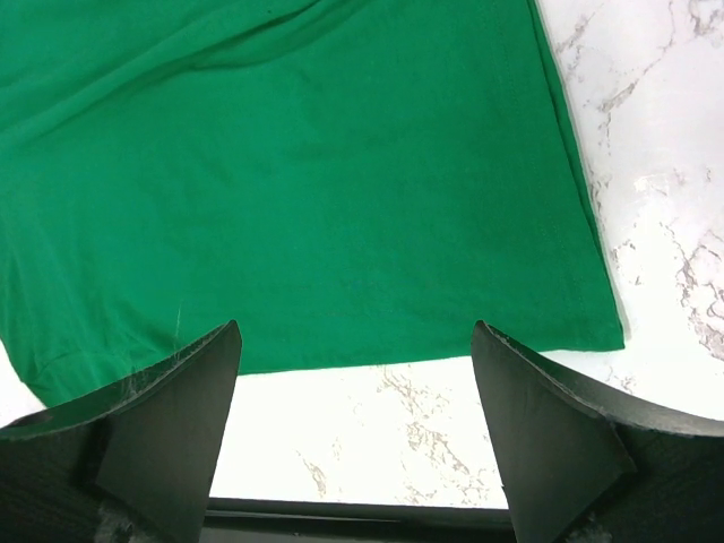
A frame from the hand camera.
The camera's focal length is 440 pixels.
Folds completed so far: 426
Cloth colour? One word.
Green
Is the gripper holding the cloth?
No, the gripper's fingers are open and apart.
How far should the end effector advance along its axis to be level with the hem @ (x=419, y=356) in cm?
5.1 cm or so.
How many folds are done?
426 folds
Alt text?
A piece of cloth lies on a marble-patterned surface, with two dark gripper fingers at the bottom of the view.
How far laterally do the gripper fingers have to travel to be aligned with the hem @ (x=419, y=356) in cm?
3.7 cm right, approximately.
